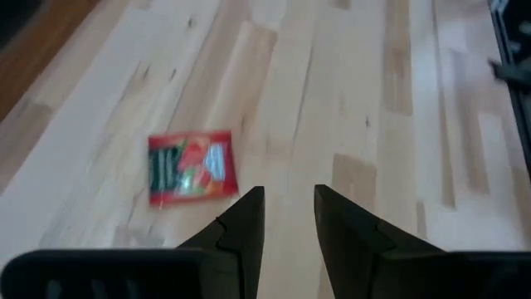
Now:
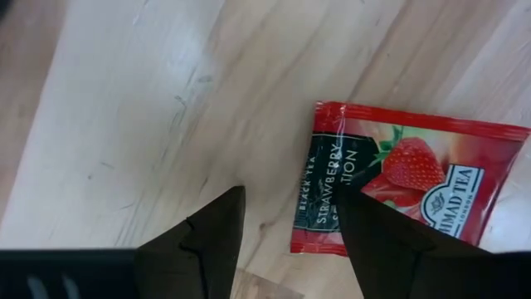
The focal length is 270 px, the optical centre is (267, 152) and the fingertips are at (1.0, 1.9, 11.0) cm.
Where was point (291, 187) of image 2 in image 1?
[147, 174]
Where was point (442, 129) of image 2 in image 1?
[202, 134]
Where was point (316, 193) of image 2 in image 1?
[158, 172]
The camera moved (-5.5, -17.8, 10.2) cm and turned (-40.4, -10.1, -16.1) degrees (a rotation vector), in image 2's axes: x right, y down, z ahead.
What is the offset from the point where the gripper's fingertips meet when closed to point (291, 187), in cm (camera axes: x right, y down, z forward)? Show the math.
Same point in image 1: (147, 174)
Lens distortion: small
Without the rotation = (147, 174) rotated by (40.4, 10.1, 16.1) degrees = (207, -73)
Parallax in y = -73 − 187 = -260 px
Pixels from centre = -73 − 152 = -225 px
Depth = (focal length × move down − pixels from centre × move ahead) ÷ parallax = (270 × (-17.8) − (-225) × 10.2) ÷ (-260) = (-4806 − (-2295)) ÷ (-260) = -2511 ÷ (-260) = 9.7 cm
Right of the camera = (x − centre x) × depth ÷ focal length = (291 − 267) × 9.7 ÷ 270 = 0.9 cm
Down from the camera = (y − centre y) × depth ÷ focal length = (187 − 152) × 9.7 ÷ 270 = 1.3 cm
From the fingertips = (right, down, depth) − fingertips = (0.9, 1.3, 9.7) − (1.0, 1.9, 11.0) = (-0.1, -0.6, -1.3) cm
Between the fingers? maybe
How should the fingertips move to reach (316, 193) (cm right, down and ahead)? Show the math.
Same point in image 1: (158, 172)
Lens distortion: small
Without the rotation = (158, 172) rotated by (40.4, 10.1, 16.1) degrees = (220, -72)
Parallax in y = -72 − 193 = -265 px
Pixels from centre = -72 − 152 = -224 px
Depth = (focal length × move down − pixels from centre × move ahead) ÷ parallax = (270 × (-17.8) − (-224) × 10.2) ÷ (-265) = (-4806 − (-2284.8)) ÷ (-265) = -2521.2 ÷ (-265) = 9.5 cm
Right of the camera = (x − centre x) × depth ÷ focal length = (316 − 267) × 9.5 ÷ 270 = 1.7 cm
Down from the camera = (y − centre y) × depth ÷ focal length = (193 − 152) × 9.5 ÷ 270 = 1.4 cm
From the fingertips = (right, down, depth) − fingertips = (1.7, 1.4, 9.5) − (1.0, 1.9, 11.0) = (0.7, -0.5, -1.5) cm
Between the fingers? yes
